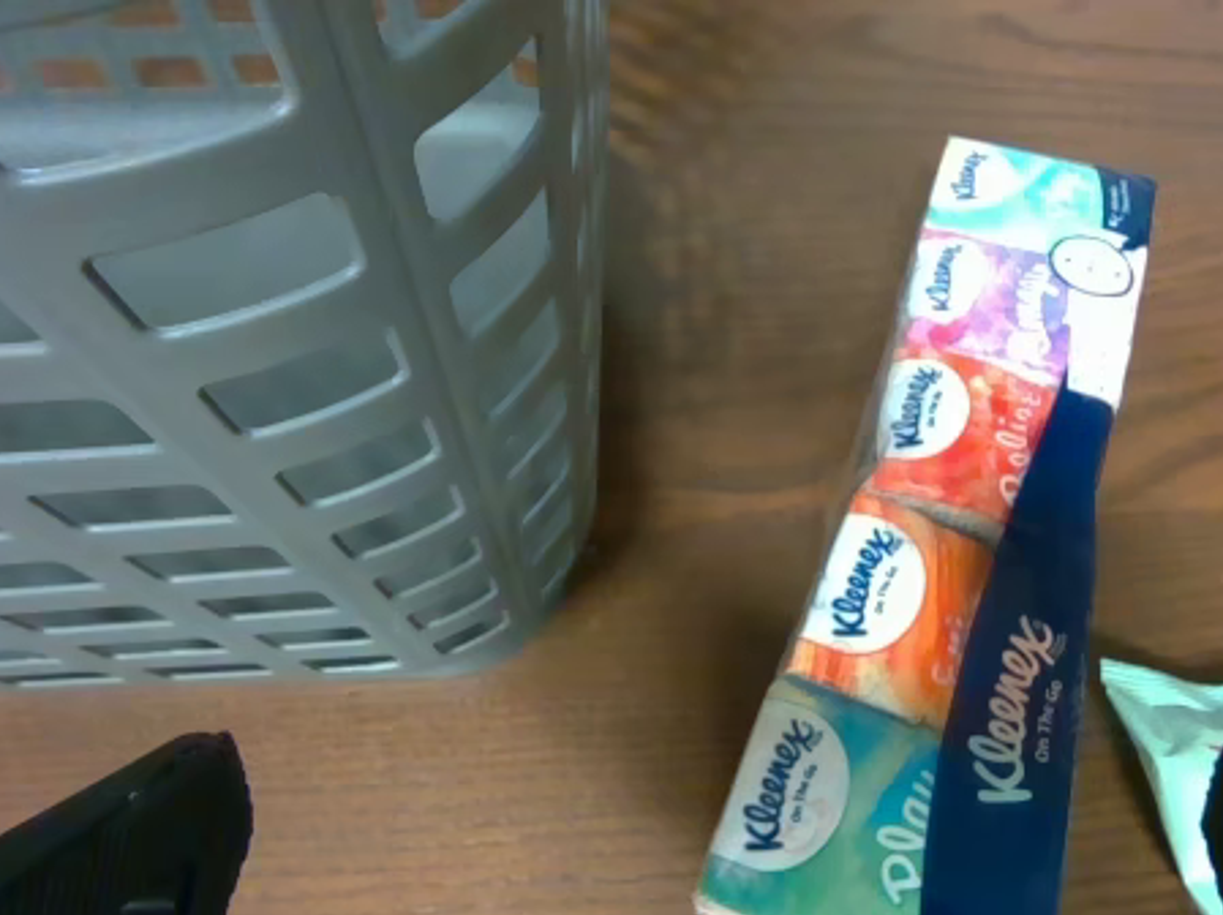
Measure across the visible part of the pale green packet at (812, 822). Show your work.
Physical span ≈ 4.2 cm
Opposite edges: (731, 795), (923, 859)
Span in the image = √((923 - 731)² + (859 - 795)²) = 202 px
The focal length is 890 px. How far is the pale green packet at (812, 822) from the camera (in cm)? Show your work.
Distance = focal length · physical span / span in the image = 890 · 4.2 / 202 = 18.5 cm
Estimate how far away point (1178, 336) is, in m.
0.336
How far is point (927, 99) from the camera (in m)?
0.408
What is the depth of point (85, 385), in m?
0.099
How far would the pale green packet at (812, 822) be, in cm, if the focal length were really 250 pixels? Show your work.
Distance = focal length · physical span / span in the image = 250 · 4.2 / 202 = 5.2 cm
